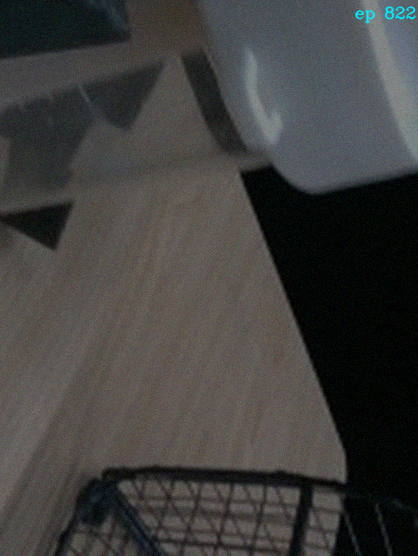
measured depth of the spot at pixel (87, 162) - 0.14 m
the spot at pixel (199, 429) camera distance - 0.40 m
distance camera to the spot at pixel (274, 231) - 1.32 m
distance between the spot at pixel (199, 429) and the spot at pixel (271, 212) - 0.92 m
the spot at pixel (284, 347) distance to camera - 0.53 m
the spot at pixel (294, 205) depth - 1.27 m
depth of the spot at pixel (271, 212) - 1.29 m
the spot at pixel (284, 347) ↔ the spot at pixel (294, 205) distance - 0.76 m
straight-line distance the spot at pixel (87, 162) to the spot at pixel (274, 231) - 1.19 m
